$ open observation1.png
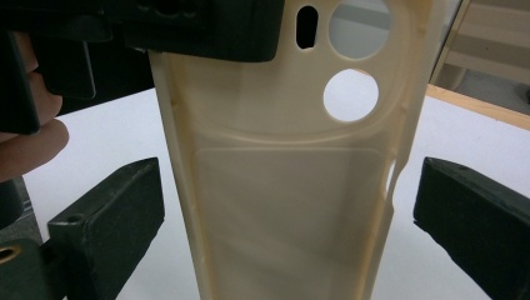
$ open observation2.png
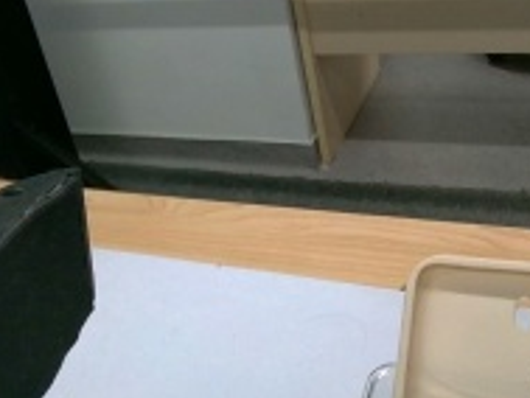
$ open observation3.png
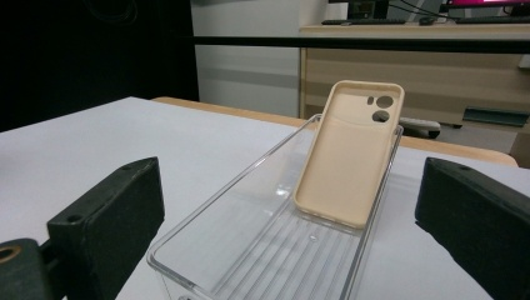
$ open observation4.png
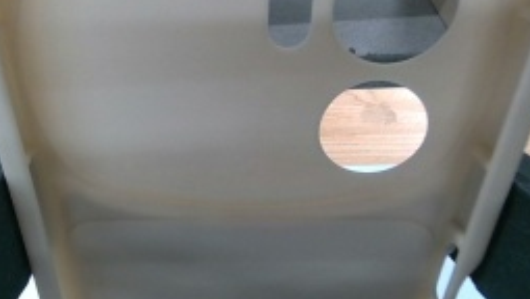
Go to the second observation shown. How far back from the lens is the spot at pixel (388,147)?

170.2 cm

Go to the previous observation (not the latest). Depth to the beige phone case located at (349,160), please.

28.0 cm

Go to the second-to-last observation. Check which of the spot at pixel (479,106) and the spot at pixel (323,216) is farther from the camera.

The spot at pixel (479,106)

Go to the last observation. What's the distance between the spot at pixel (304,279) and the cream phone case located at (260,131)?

3.3 cm

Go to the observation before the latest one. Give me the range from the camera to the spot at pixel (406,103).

133.1 cm

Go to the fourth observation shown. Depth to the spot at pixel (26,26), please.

5.9 cm

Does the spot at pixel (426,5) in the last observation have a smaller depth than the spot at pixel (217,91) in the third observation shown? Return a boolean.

True

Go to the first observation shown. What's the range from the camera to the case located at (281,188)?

9.2 cm

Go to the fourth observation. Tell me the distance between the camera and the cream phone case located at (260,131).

7.2 cm

